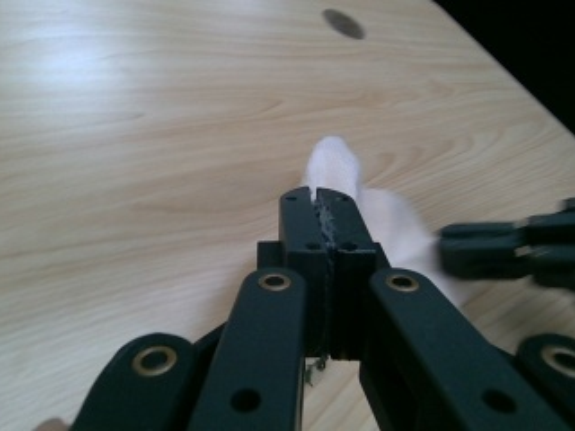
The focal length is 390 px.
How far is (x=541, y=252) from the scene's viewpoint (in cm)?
18.8

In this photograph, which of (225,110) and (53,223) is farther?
(225,110)

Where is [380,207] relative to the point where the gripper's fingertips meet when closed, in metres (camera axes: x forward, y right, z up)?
(0.115, 0.048, 0.012)

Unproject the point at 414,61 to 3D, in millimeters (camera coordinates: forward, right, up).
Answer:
(414, 133, 162)

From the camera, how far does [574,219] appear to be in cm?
18.4

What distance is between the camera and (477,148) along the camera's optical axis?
1.168ft

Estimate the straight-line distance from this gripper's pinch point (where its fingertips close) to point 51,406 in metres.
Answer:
0.098

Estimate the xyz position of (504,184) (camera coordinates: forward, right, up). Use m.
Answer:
(0.338, 0.185, 0.027)

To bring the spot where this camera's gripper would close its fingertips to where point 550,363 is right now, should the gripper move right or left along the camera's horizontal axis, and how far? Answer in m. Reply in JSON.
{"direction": "right", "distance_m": 0.032}

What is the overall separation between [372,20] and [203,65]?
0.258m

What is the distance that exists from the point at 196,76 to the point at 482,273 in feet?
0.670

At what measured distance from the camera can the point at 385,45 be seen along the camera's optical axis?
407mm

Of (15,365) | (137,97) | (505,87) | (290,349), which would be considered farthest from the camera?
(505,87)

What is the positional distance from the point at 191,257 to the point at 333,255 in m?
0.103

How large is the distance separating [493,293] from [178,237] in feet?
0.644

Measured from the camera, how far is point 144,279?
0.159m

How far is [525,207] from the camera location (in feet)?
1.085

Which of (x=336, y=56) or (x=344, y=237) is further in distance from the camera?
(x=336, y=56)

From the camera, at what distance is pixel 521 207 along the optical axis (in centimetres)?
32.8

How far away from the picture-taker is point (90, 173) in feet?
0.578

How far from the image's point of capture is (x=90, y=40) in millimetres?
227

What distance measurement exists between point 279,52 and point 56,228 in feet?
0.729

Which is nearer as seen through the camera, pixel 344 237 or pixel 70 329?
pixel 344 237

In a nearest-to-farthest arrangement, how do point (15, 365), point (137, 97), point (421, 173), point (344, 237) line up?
1. point (344, 237)
2. point (15, 365)
3. point (137, 97)
4. point (421, 173)

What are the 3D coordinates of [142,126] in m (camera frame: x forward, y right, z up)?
(0.206, -0.077, 0.048)

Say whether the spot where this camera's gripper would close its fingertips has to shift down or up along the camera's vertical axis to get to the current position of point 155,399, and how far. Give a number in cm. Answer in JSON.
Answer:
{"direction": "down", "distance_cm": 1.7}

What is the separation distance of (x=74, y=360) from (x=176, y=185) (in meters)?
0.091
